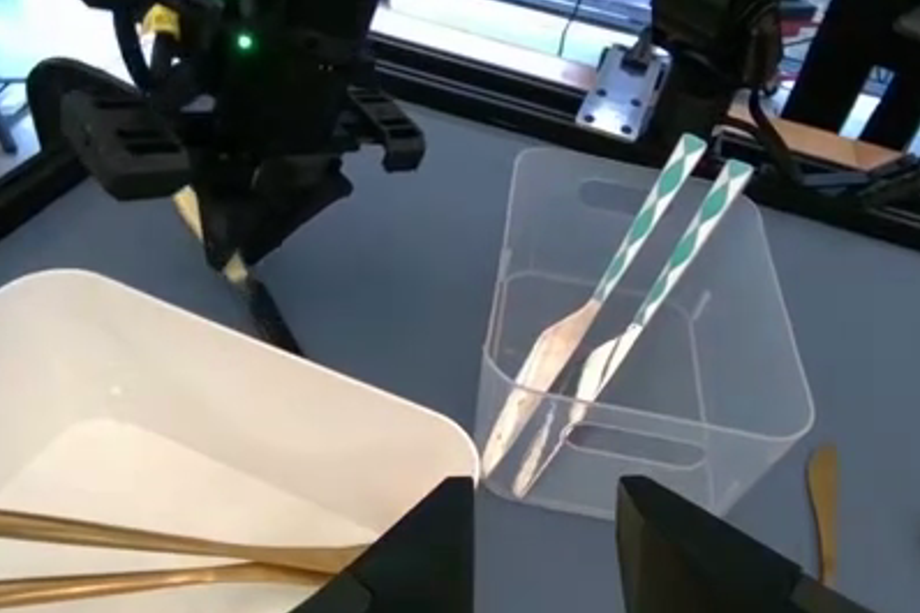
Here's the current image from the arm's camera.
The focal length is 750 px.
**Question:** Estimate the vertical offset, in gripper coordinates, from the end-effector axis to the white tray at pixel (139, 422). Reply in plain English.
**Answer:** It's 0.079 metres down in the gripper's frame.

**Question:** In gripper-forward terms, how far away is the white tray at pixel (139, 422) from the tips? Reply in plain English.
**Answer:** About 0.211 metres along the axis.

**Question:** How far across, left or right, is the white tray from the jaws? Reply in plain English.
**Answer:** It comes to 0.161 metres left.

